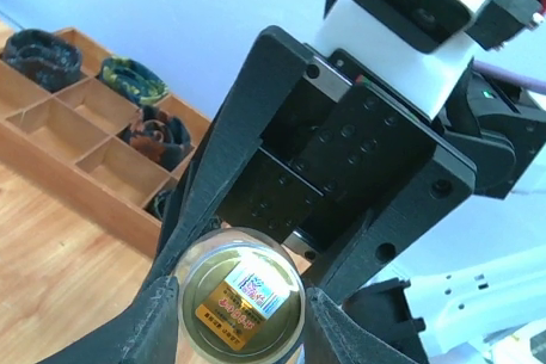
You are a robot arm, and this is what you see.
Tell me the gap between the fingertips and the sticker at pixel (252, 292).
Distance is 9 millimeters.
